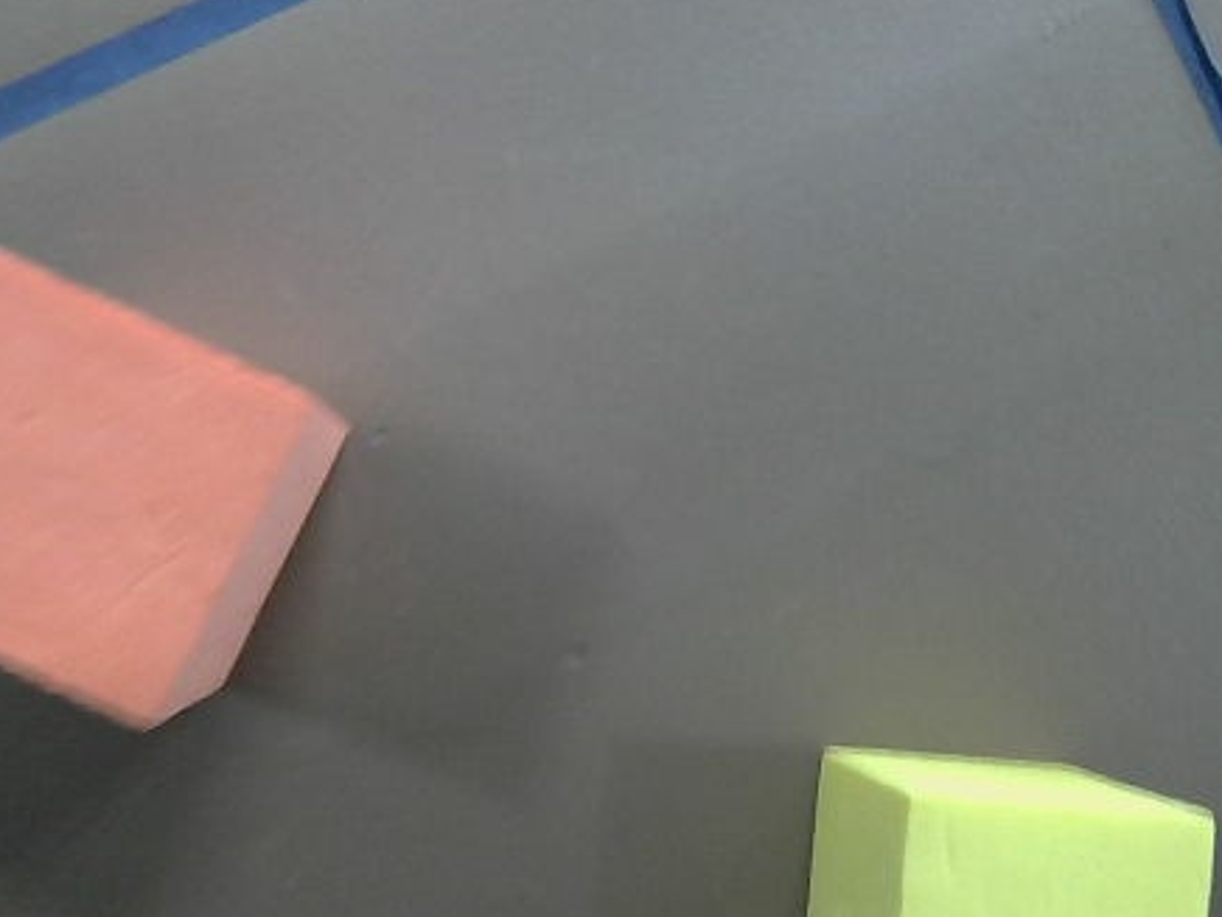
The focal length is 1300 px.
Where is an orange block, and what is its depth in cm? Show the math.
Location: (93, 486)
Opposite edges: (5, 665), (170, 330)
Apparent size = √((170 - 5)² + (665 - 330)²) = 373 px
True size ≈ 6.2 cm
Distance = focal length × true size / apparent size = 1300 × 6.2 / 373 = 21.6 cm
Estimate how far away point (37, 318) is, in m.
0.22
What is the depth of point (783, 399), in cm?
29.4
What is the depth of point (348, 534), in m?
0.28
